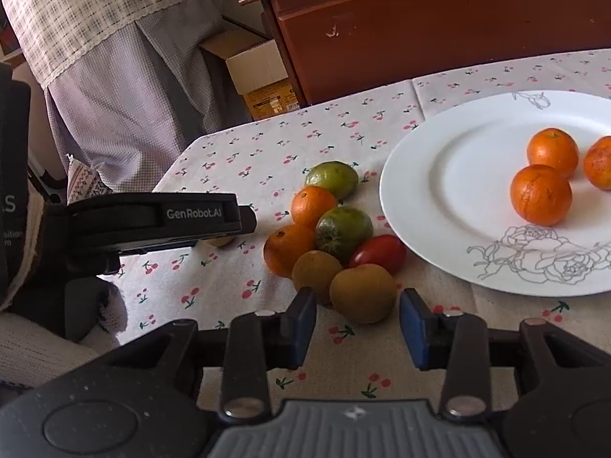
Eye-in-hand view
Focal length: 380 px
Operator: Am I right that the kiwi at 363,291 is wider than 1.7 cm?
Robot: yes
Operator: Estimate the distance that separates the cherry tomato at 385,250 and the plate at 445,181. Answer in cm. Reply in plain English.
Robot: Close to 7.2 cm.
Operator: Of the grey flower drawing at 537,255 and the cherry tomato at 385,250, which is a longer way from the camera? Reply in plain English.
Robot: the cherry tomato
Operator: Of the plate and the kiwi at 363,291, which has the smaller depth? Reply in plain English.
Robot: The nearer one is the kiwi.
